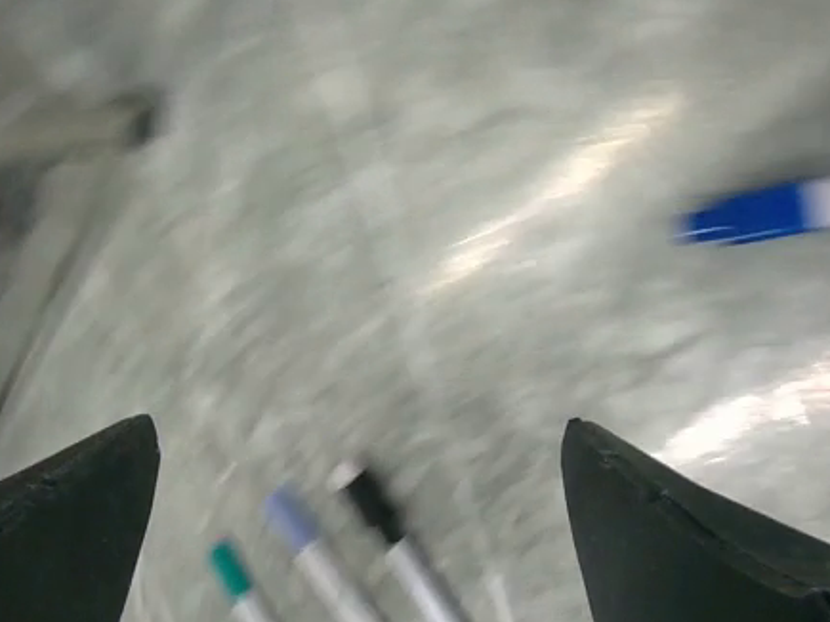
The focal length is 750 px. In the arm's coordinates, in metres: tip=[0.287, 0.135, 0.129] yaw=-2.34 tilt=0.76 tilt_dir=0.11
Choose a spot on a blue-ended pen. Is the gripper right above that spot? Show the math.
Blue-ended pen: at (289, 518)
Going straight down, the gripper lands at: (593, 282)
Error right in the picture: about -0.128 m
Error up in the picture: about -0.139 m
Picture right, in the arm's axes = (cos(yaw), sin(yaw)) = (cos(-2.34), sin(-2.34)) = (-0.696, -0.718)
Picture up, in the arm's axes = (-sin(yaw), cos(yaw)) = (0.718, -0.696)
Move = error right * picture right + error up * picture up = -0.128 * (-0.696, -0.718) + (-0.139) * (0.718, -0.696) = (-0.011, 0.189) m
Target = tip + move = (0.287, 0.135) + (-0.011, 0.189) = (0.276, 0.324) m
Distance to move = sqrt((-0.011)^2 + 0.189^2) = 0.189 m
Lined up (within 0.02 m)? 0.189 >= 0.02, so no
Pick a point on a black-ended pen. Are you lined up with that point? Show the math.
Black-ended pen: at (353, 479)
Going straight down, the gripper lands at: (593, 282)
Error right in the picture: about -0.087 m
Error up in the picture: about -0.101 m
Picture right, in the arm's axes = (cos(yaw), sin(yaw)) = (cos(-2.34), sin(-2.34)) = (-0.696, -0.718)
Picture up, in the arm's axes = (-sin(yaw), cos(yaw)) = (0.718, -0.696)
Move = error right * picture right + error up * picture up = -0.087 * (-0.696, -0.718) + (-0.101) * (0.718, -0.696) = (-0.012, 0.133) m
Target = tip + move = (0.287, 0.135) + (-0.012, 0.133) = (0.275, 0.268) m
Distance to move = sqrt((-0.012)^2 + 0.133^2) = 0.134 m
Lined up (within 0.02 m)? 0.134 >= 0.02, so no
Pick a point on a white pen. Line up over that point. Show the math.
White pen: at (250, 613)
Going straight down, the gripper lands at: (593, 282)
Error right in the picture: about -0.161 m
Error up in the picture: about -0.216 m
Picture right, in the arm's axes = (cos(yaw), sin(yaw)) = (cos(-2.34), sin(-2.34)) = (-0.696, -0.718)
Picture up, in the arm's axes = (-sin(yaw), cos(yaw)) = (0.718, -0.696)
Move = error right * picture right + error up * picture up = -0.161 * (-0.696, -0.718) + (-0.216) * (0.718, -0.696) = (-0.043, 0.266) m
Target = tip + move = (0.287, 0.135) + (-0.043, 0.266) = (0.244, 0.401) m
Distance to move = sqrt((-0.043)^2 + 0.266^2) = 0.269 m
Lined up before the move (within 0.02 m)? 0.269 >= 0.02, so no
